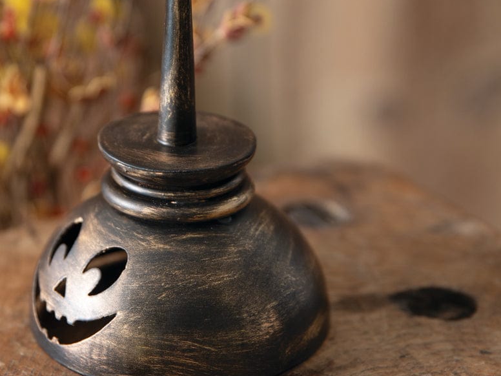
Kindly provide the distance between the long tapered spout at <179, 33> and the jack-o-lantern face cutout at <76, 289>. (Unit: centimeters) No need to be exact. Answer in JSON. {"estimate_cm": 9}
